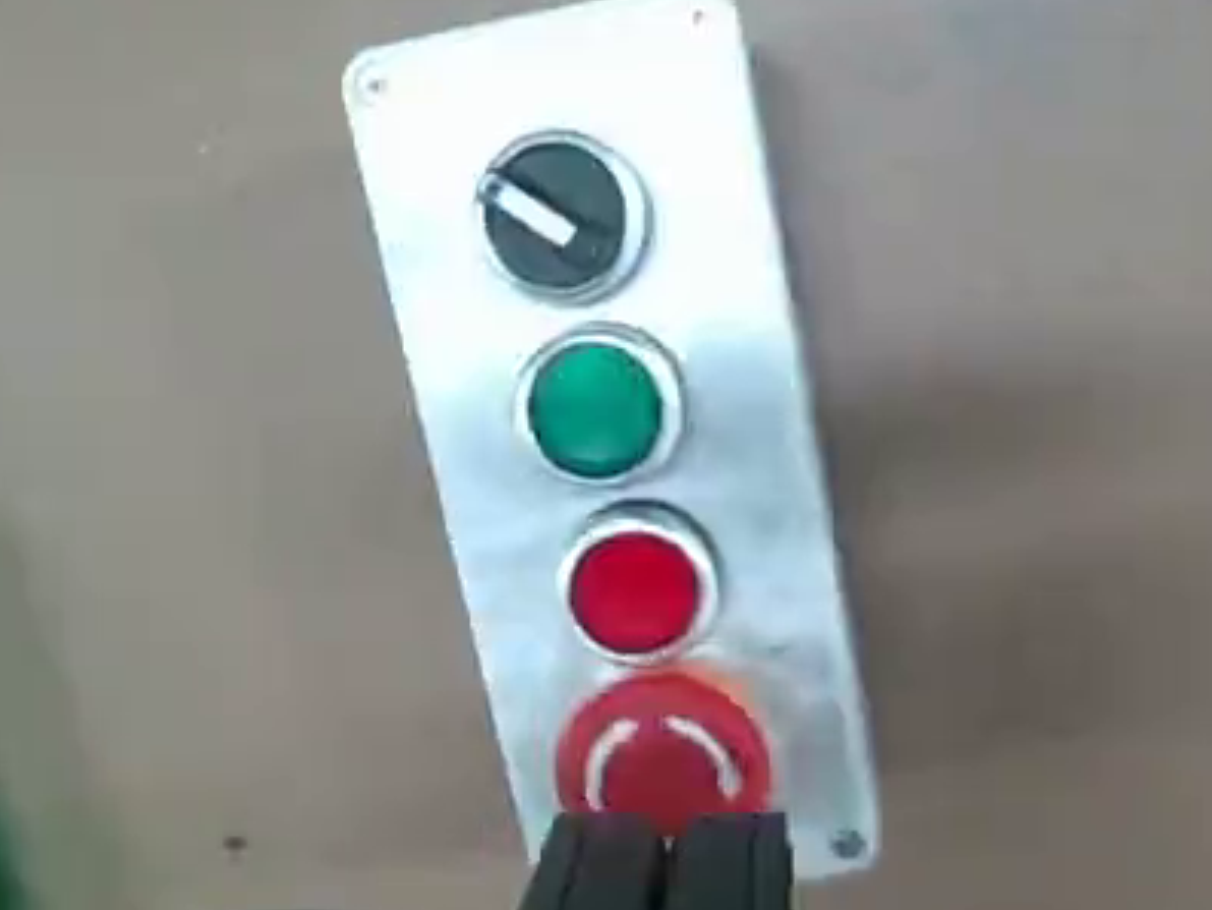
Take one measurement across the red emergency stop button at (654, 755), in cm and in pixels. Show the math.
True span ≈ 3.7 cm
Endpoints: (556, 784), (755, 726)
Apparent span = √((755 - 556)² + (784 - 726)²) = 207 px
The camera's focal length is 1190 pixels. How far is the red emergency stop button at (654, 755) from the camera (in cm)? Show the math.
Depth = focal length · true span / apparent span = 1190 · 3.7 / 207 = 21.3 cm
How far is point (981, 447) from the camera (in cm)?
28.0
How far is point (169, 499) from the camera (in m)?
0.294
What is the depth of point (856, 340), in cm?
27.6
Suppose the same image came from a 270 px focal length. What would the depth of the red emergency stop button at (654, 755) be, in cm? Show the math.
Depth = focal length · true span / apparent span = 270 · 3.7 / 207 = 4.8 cm
